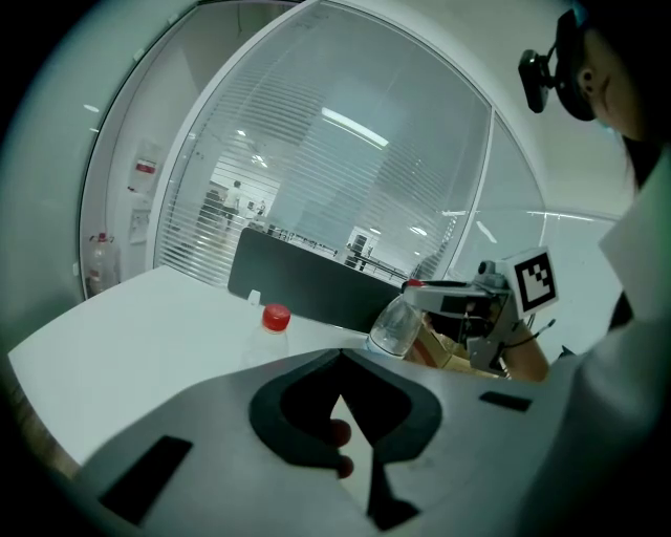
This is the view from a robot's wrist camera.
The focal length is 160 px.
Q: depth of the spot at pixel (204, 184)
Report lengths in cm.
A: Along the camera's viewing axis, the spot at pixel (204, 184) is 43.4 centimeters out.
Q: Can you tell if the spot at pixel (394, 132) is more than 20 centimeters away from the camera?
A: Yes
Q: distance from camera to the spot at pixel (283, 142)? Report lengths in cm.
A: The camera's distance to the spot at pixel (283, 142) comes out to 45.9 centimeters.
